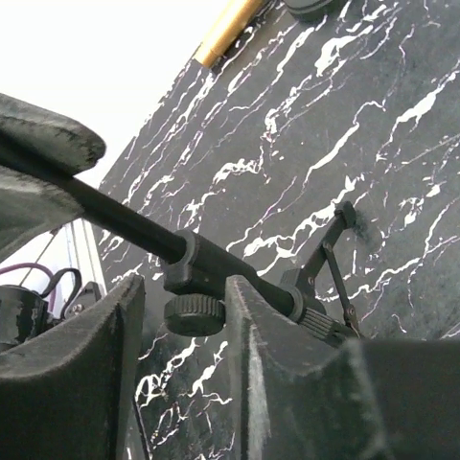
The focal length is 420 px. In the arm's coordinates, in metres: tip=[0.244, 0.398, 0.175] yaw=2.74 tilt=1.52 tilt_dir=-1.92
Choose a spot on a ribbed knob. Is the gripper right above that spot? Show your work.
Ribbed knob: at (194, 310)
Going straight down, the gripper lands at: (183, 283)
Error right in the image ≈ 0.002 m
Error up in the image ≈ -0.011 m
Image right, in the arm's axes = (cos(yaw), sin(yaw)) = (cos(2.74), sin(2.74)) = (-0.920, 0.391)
Image up, in the arm's axes = (-sin(yaw), cos(yaw)) = (-0.391, -0.920)
Move = error right × image right + error up × image up = 0.002 × (-0.920, 0.391) + (-0.011) × (-0.391, -0.920) = (0.002, 0.011) m
New position = tip + move = (0.244, 0.398) + (0.002, 0.011) = (0.246, 0.409) m
Length of the move = √(0.002² + 0.011²) = 0.011 m
Lined up (within 0.02 m)? 0.011 < 0.02, so yes
